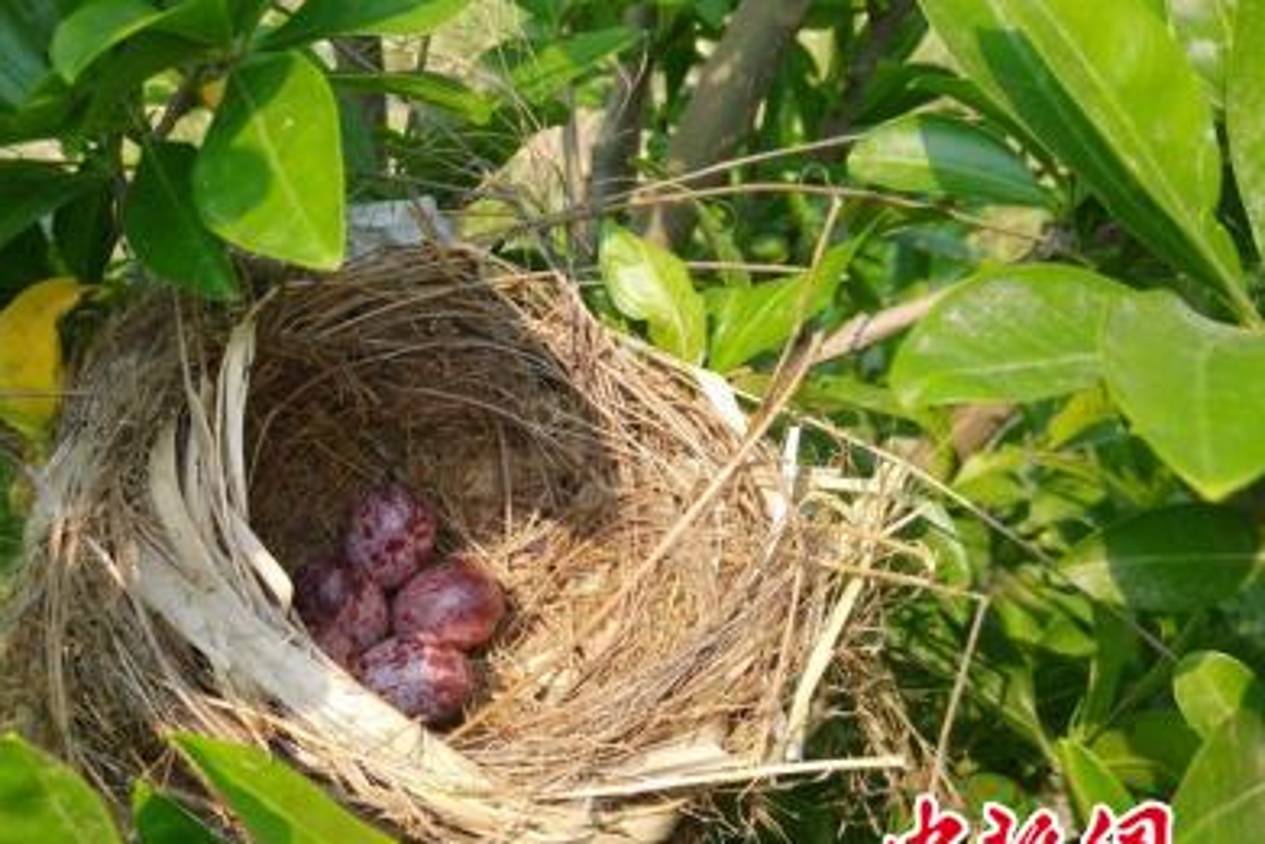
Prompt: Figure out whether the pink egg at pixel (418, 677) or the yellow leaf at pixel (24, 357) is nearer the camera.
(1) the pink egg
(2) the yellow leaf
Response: (2)

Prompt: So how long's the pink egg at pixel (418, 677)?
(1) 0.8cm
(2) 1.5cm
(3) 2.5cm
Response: (3)

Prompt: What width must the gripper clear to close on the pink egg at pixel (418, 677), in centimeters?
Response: 1.6cm

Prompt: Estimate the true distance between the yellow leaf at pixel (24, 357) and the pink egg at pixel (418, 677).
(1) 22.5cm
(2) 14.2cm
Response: (2)

